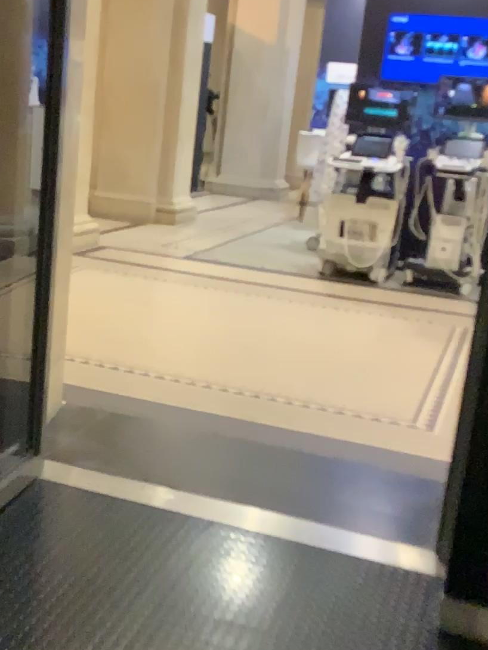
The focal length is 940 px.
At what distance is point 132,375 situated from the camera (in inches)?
174

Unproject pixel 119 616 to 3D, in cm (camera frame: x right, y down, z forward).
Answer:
(-32, 76, 244)

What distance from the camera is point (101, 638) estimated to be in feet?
7.67

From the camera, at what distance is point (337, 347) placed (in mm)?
4940

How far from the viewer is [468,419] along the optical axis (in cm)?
265

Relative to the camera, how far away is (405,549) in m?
2.95

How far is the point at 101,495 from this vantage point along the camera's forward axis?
10.2ft

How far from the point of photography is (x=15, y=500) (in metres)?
2.96

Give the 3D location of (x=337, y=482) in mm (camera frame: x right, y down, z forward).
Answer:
(336, 564, 3413)

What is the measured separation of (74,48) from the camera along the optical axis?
312 centimetres

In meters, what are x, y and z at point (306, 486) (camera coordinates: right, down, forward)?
(0.22, 0.57, 3.35)

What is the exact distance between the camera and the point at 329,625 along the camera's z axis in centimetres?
251
